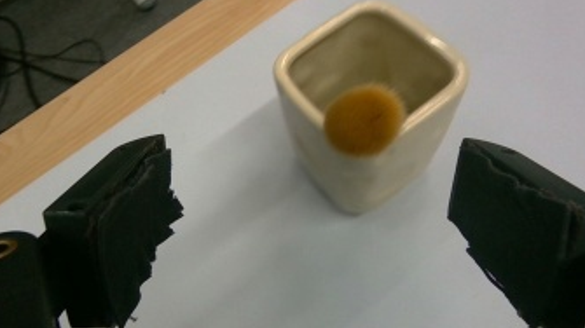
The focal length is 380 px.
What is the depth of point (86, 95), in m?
0.395
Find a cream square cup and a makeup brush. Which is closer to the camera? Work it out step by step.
Cream square cup: pixel (372, 46), depth: about 24.1 cm
Makeup brush: pixel (364, 116), depth: about 13.2 cm
Compare the depths: 13.2 < 24.1
Answer: makeup brush
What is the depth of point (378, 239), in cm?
26.1
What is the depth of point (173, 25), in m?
0.419
